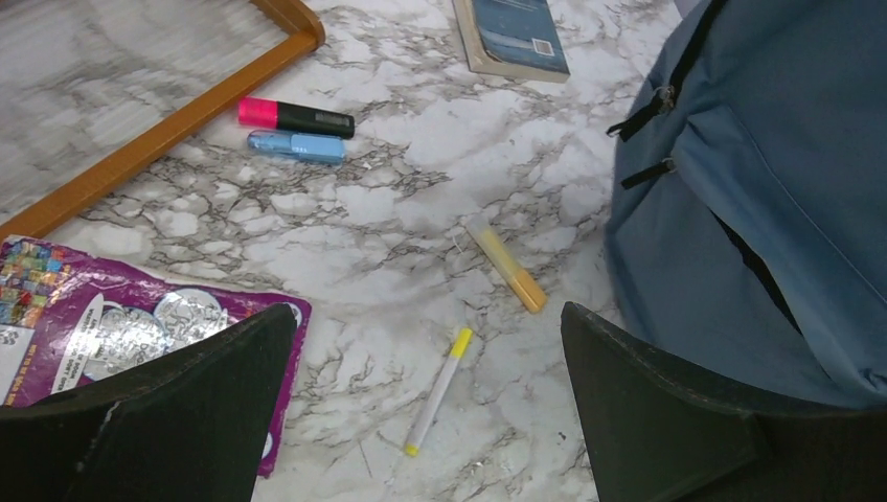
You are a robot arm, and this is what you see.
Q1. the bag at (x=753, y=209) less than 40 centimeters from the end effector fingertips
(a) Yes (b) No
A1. (a) Yes

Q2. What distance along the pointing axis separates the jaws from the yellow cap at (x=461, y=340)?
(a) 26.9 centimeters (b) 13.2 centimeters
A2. (b) 13.2 centimeters

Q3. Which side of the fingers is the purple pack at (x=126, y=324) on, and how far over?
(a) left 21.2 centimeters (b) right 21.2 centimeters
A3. (a) left 21.2 centimeters

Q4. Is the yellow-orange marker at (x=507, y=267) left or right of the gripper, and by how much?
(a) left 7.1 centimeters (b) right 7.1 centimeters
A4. (b) right 7.1 centimeters

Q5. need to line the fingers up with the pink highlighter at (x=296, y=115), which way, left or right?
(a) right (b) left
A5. (b) left

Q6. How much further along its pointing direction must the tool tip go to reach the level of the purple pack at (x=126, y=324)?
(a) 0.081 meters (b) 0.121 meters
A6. (a) 0.081 meters

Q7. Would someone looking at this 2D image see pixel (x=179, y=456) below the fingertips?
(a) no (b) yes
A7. (b) yes

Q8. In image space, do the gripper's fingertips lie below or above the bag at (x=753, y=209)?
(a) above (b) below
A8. (b) below

